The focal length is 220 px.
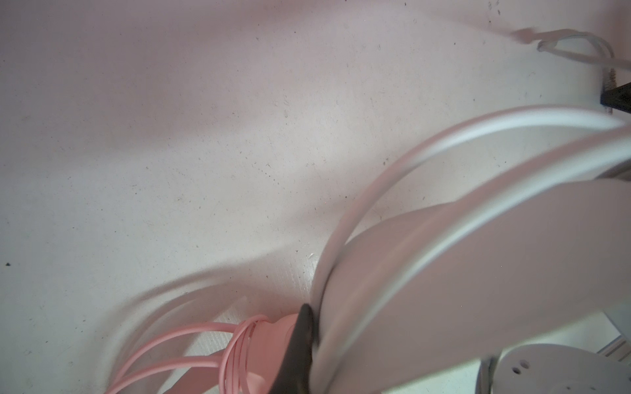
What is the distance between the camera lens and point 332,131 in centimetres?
21.7

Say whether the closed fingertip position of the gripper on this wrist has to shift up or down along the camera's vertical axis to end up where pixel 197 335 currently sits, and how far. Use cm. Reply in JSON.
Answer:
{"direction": "down", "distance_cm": 7.1}

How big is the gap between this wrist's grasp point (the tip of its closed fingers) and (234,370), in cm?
10.0

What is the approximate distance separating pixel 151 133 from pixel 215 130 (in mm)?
48

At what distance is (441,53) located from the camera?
23.9cm

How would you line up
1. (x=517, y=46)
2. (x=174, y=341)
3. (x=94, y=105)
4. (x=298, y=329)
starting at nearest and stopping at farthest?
(x=298, y=329), (x=94, y=105), (x=174, y=341), (x=517, y=46)

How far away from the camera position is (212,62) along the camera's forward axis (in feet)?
0.60

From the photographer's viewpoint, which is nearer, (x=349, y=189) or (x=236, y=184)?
(x=236, y=184)

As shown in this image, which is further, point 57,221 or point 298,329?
point 57,221

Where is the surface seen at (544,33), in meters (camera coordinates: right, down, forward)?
(0.281, -0.185, 0.273)

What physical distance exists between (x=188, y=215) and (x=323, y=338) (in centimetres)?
17.0

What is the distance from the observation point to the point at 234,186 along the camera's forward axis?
198mm

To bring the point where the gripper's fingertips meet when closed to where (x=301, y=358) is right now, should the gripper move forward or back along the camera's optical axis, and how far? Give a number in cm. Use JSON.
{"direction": "back", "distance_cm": 2.8}

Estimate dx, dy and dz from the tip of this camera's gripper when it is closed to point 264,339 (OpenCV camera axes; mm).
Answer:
(-39, 51, 72)

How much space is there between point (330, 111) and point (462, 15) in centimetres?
18.2

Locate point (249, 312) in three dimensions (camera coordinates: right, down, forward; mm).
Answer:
(-65, 107, 213)

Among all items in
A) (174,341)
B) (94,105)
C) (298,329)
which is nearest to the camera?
(298,329)

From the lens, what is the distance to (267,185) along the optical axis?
0.674 ft

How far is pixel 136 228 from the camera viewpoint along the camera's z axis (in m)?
0.18

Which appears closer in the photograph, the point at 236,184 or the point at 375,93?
the point at 236,184

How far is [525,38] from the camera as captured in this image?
26.6 cm

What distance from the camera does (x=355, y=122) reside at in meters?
0.22

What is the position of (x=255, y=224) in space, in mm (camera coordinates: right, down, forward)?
(-58, 27, 206)

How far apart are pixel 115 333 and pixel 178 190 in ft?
0.40

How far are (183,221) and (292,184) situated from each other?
0.10 m

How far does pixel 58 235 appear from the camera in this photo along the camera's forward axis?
0.17 metres

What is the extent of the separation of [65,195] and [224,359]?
0.17m
